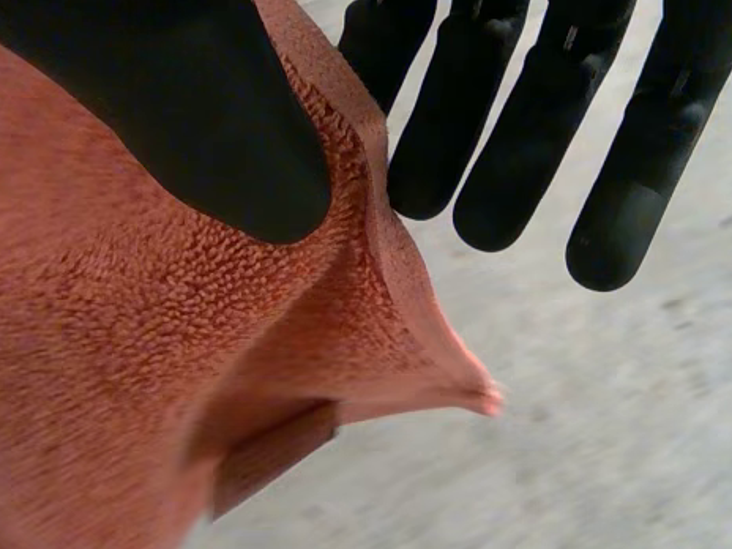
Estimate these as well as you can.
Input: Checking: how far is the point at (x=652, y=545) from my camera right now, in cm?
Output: About 44.7 cm.
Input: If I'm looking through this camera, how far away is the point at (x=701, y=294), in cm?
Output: About 47.2 cm.
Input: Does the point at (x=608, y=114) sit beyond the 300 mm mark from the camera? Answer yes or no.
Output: Yes.
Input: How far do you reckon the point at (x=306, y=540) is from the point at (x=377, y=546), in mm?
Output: About 50 mm.
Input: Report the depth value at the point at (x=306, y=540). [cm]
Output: About 44.3 cm.
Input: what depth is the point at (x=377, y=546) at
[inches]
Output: About 17.5 in.
